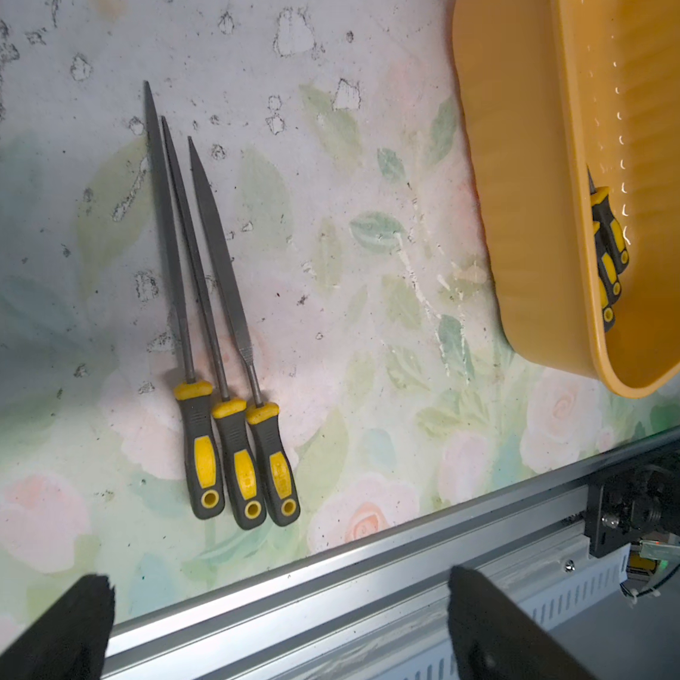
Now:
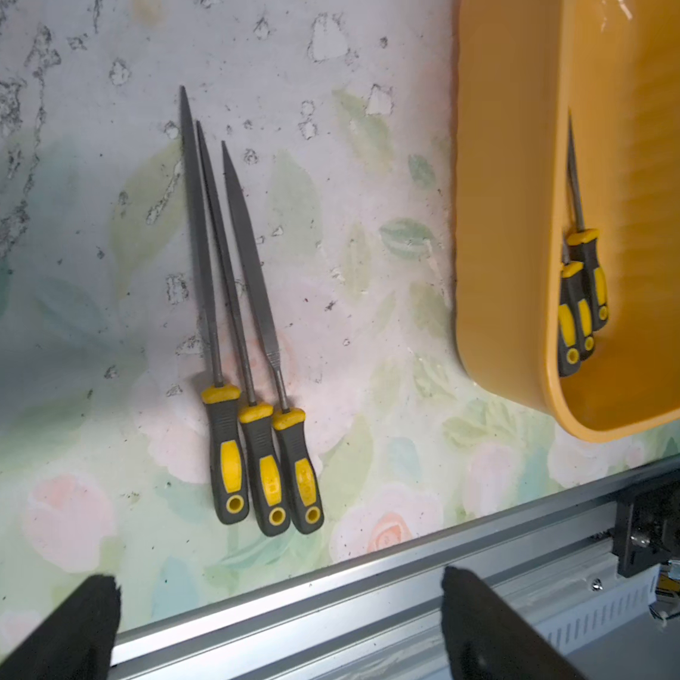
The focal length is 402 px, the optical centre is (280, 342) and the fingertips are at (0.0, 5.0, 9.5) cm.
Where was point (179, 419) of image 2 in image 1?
[152, 416]
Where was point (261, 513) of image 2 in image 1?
[237, 507]
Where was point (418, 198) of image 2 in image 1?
[388, 192]
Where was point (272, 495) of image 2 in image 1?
[248, 489]
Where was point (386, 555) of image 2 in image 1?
[364, 544]
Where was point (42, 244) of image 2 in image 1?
[5, 243]
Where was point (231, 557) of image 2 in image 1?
[208, 551]
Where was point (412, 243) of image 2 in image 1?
[382, 237]
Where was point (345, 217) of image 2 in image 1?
[315, 211]
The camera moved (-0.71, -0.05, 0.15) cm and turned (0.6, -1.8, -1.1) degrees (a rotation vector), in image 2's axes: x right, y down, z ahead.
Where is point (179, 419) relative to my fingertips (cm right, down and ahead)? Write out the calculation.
Same point in image 1: (152, 416)
Lens distortion: small
Without the rotation = (152, 416) rotated by (-0.6, 1.8, 1.1) degrees = (164, 417)
Disparity in x = 164 − 179 = -15 px
Pixels from centre = 164 − 280 = -116 px
Depth = (focal length × move right − pixels from centre × move ahead) / disparity = (402 × (-0.71) − (-116) × 0.15) / (-15) = (-285.42 − (-17.4)) / (-15) = -268.02 / (-15) = 17.9 cm
Right of the camera ≈ -4.5 cm
Down from the camera ≈ 3.2 cm
Offset = (right, down, depth) − fingertips = (-4.5, 3.2, 17.9) − (0.0, 5.0, 9.5) = (-4.5, -1.8, 8.4) cm
Would closing now pinch that exact spot? no
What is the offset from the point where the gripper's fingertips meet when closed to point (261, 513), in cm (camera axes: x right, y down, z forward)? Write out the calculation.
Same point in image 1: (237, 507)
Lens distortion: small
Without the rotation = (237, 507) rotated by (-0.6, 1.8, 1.1) degrees = (246, 511)
Disparity in x = 246 − 261 = -15 px
Pixels from centre = 246 − 280 = -34 px
Depth = (focal length × move right − pixels from centre × move ahead) / disparity = (402 × (-0.71) − (-34) × 0.15) / (-15) = (-285.42 − (-5.1)) / (-15) = -280.32 / (-15) = 18.7 cm
Right of the camera ≈ -0.9 cm
Down from the camera ≈ 7.4 cm
Offset = (right, down, depth) − fingertips = (-0.9, 7.4, 18.7) − (0.0, 5.0, 9.5) = (-0.9, 2.4, 9.2) cm
Would closing now pinch that exact spot? no
